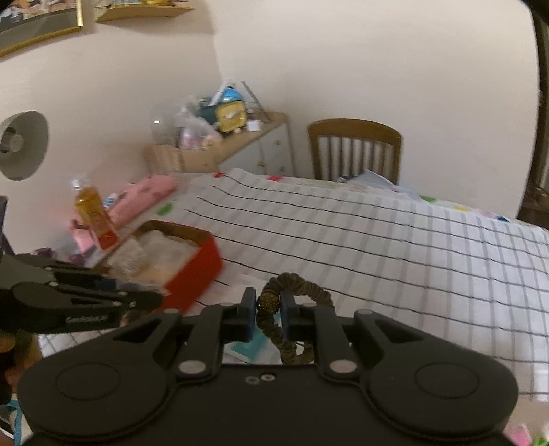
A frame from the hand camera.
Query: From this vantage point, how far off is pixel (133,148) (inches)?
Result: 33.4
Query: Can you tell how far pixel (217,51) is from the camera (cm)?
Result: 109.4
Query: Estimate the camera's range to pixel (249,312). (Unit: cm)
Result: 9.9
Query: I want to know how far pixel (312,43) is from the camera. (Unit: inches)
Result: 35.7
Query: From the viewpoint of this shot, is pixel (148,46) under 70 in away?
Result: Yep.
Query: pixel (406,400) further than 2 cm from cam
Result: Yep.
